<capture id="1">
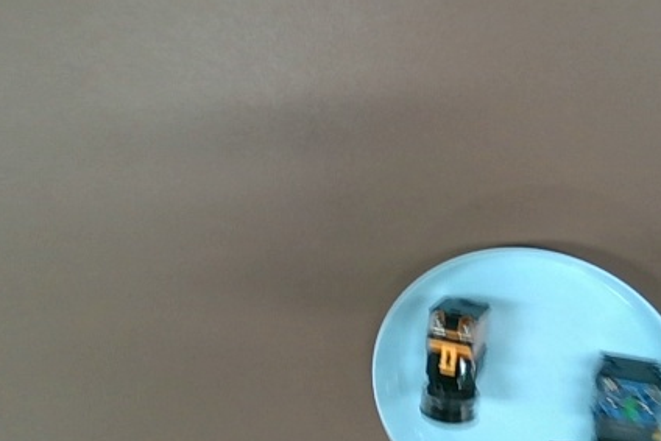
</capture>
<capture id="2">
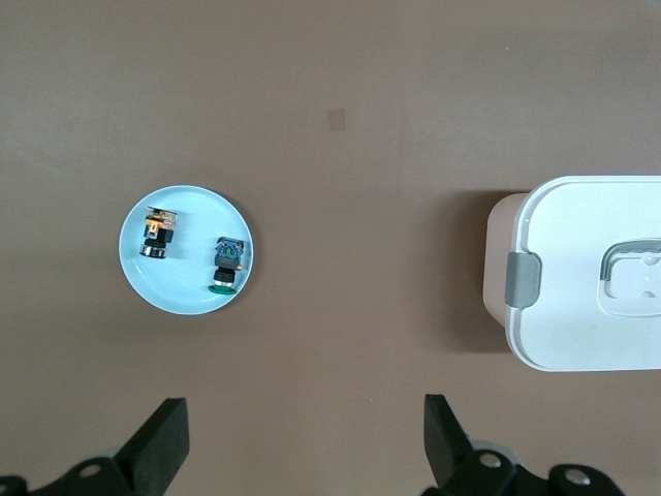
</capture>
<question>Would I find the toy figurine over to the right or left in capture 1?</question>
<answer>right</answer>
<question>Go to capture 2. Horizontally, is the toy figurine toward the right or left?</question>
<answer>left</answer>
